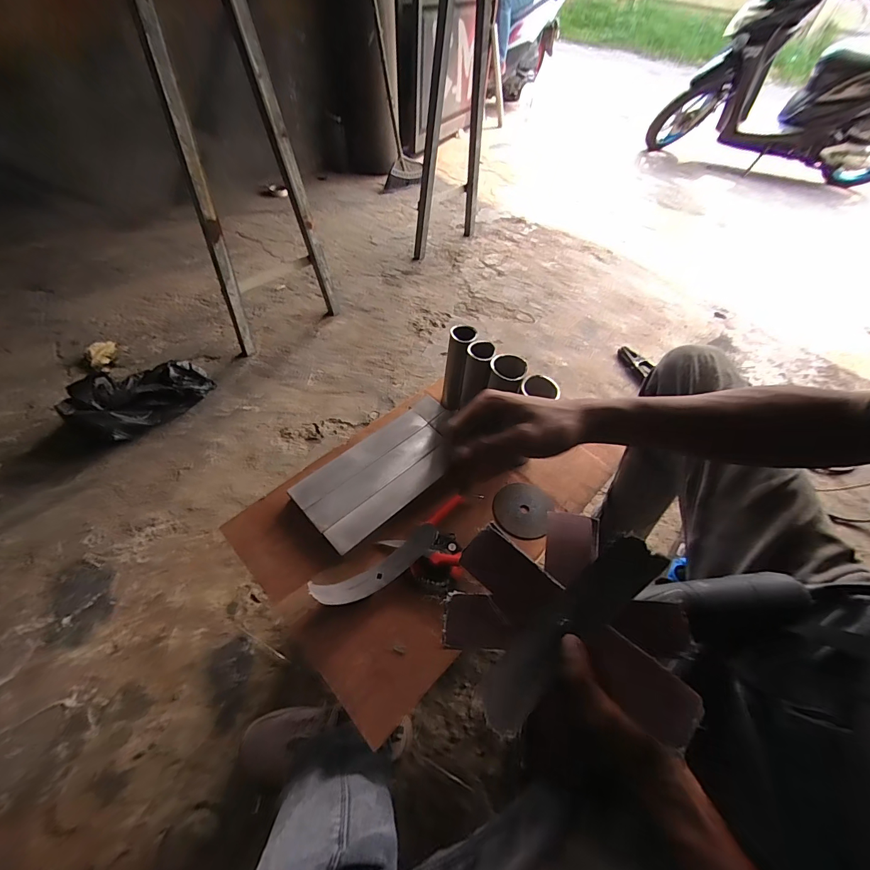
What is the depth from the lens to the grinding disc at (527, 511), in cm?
64.4
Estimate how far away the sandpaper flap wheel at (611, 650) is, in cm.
34.3
